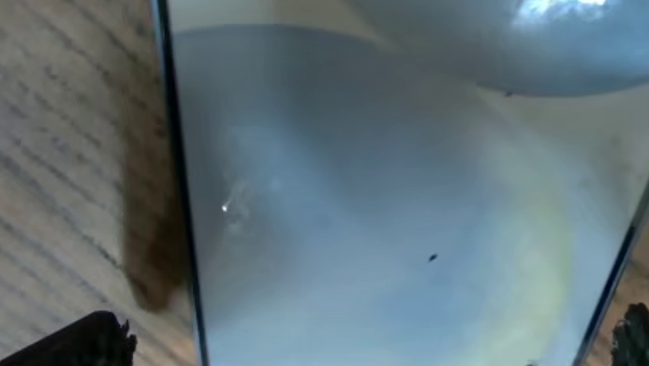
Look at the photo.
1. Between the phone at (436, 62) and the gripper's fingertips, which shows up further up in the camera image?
the phone at (436, 62)
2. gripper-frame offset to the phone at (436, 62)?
right 1.0 centimetres, up 5.1 centimetres, forward 0.6 centimetres
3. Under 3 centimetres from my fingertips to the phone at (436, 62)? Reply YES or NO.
NO
